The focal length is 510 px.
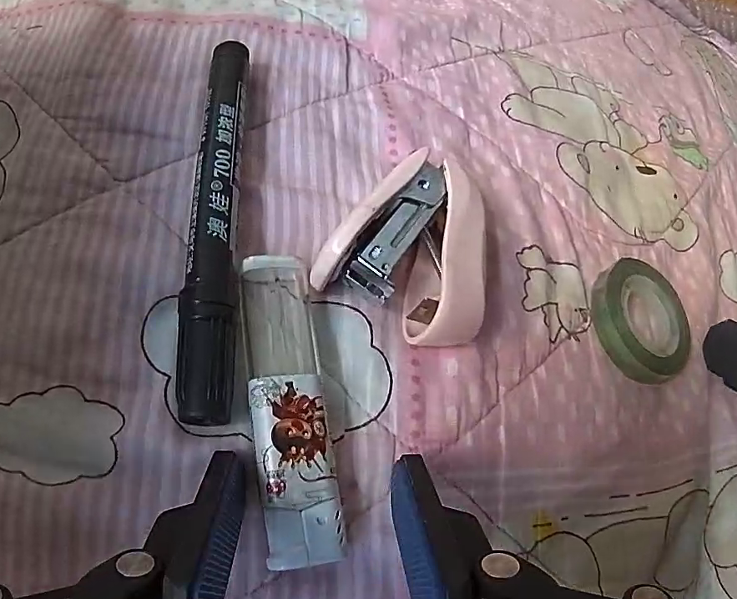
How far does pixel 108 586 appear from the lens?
6.3cm

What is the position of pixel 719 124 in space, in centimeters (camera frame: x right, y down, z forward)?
(26.6, -13.5, 30.5)

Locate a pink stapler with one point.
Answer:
[413, 250]

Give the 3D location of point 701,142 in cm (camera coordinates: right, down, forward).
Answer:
(22.1, -10.6, 27.6)

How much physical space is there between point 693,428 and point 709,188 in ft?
0.525

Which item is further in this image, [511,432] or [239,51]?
[239,51]

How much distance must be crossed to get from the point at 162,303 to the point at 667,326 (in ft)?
0.606

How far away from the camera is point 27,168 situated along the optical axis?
133 mm

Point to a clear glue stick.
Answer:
(294, 413)

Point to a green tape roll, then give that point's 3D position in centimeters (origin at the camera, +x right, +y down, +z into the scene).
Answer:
[643, 321], at (10.8, 0.7, 18.0)

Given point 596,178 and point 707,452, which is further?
point 596,178

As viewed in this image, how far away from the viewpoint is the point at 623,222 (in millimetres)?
203

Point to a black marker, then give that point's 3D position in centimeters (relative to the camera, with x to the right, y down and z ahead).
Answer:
[214, 250], at (-4.0, -1.3, 12.9)

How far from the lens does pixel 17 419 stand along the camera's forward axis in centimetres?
10.4

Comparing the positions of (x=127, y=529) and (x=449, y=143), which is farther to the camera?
(x=449, y=143)

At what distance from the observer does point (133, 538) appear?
0.336ft

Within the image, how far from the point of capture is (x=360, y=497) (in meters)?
0.124

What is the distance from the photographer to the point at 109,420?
4.43 inches

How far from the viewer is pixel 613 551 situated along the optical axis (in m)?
0.137

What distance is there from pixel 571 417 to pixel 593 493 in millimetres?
26

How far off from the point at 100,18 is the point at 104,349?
0.146 meters
